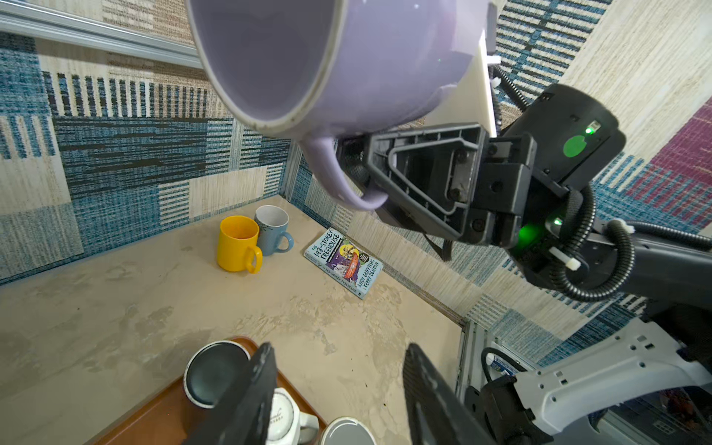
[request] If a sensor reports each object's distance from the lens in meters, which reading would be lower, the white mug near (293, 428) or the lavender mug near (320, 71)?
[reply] The lavender mug
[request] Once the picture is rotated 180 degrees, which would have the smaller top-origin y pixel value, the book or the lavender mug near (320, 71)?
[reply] The book
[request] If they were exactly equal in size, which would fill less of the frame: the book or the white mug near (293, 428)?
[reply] The book
